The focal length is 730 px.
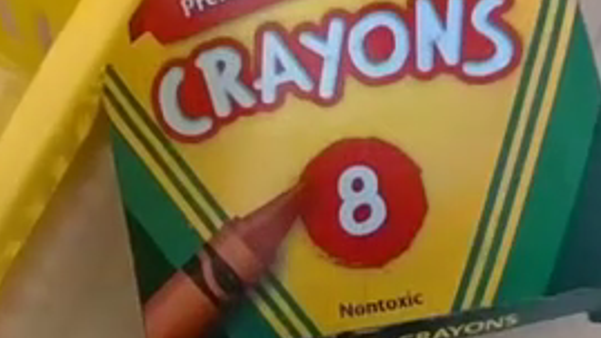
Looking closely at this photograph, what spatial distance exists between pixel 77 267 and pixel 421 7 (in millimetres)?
65

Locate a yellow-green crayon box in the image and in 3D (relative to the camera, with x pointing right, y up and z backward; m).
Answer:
[365,101], at (0.008, 0.009, -0.106)

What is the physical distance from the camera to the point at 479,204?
106 millimetres

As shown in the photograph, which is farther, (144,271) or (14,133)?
(144,271)

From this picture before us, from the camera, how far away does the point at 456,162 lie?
106mm

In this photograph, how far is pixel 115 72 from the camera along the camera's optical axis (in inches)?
4.06

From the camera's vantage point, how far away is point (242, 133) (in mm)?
103

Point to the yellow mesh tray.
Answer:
[18,189]

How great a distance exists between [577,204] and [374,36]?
3.7cm

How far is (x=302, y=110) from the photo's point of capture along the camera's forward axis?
0.341 feet

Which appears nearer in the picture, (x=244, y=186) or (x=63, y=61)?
(x=63, y=61)

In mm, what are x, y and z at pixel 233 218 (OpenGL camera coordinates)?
(-10, -7, -100)

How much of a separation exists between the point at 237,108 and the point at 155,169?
0.014 metres

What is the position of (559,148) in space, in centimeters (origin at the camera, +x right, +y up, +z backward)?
(3.5, 0.2, -11.0)

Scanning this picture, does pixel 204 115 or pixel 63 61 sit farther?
pixel 204 115

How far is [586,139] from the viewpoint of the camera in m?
0.111

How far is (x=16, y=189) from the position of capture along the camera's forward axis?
0.197 feet

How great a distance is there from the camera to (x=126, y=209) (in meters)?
0.100
